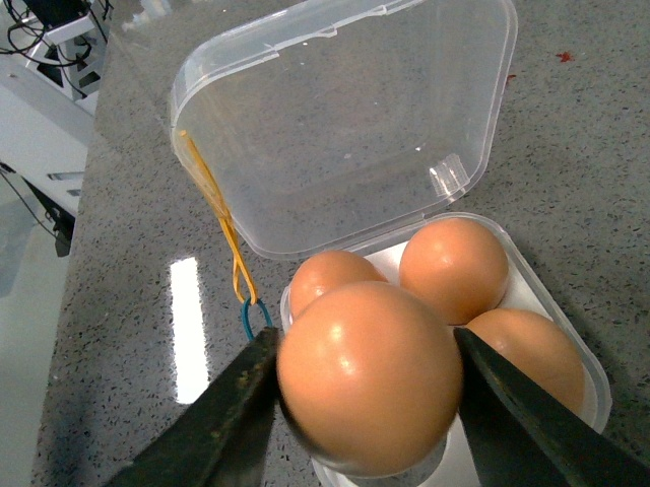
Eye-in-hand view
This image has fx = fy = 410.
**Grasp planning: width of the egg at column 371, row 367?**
About 3.7 cm

